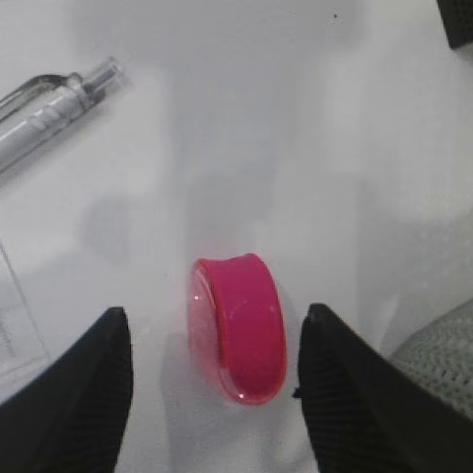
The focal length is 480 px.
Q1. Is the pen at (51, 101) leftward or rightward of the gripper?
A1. left

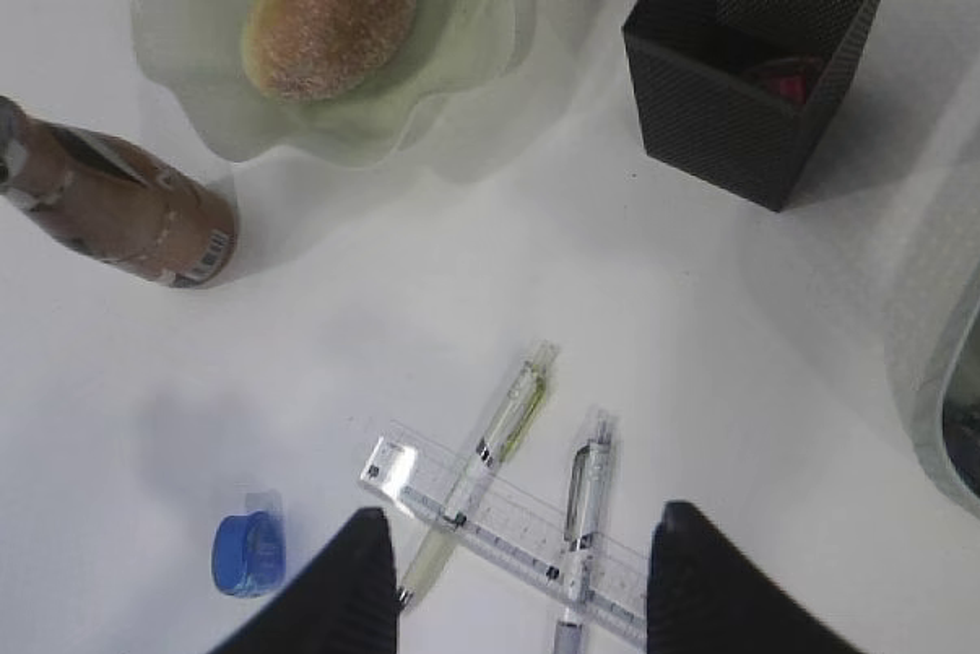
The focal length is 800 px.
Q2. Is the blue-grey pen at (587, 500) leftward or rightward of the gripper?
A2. right

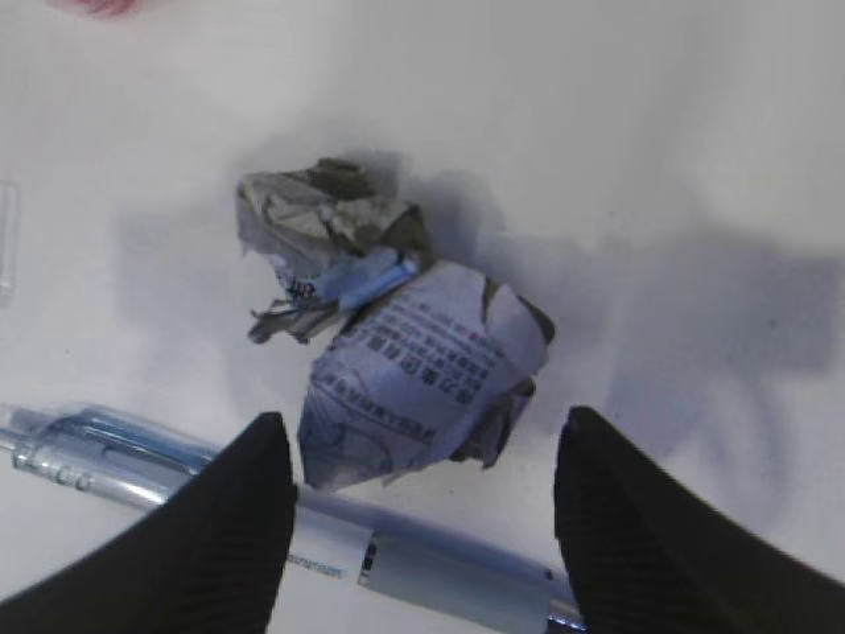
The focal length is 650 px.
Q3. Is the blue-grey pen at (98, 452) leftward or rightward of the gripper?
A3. left

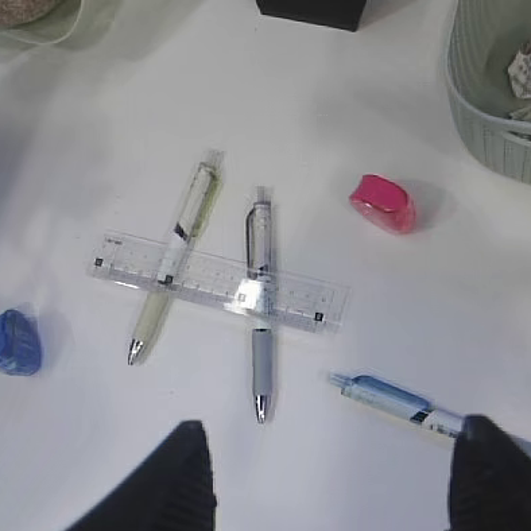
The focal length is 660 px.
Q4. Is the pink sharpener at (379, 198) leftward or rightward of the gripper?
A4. right

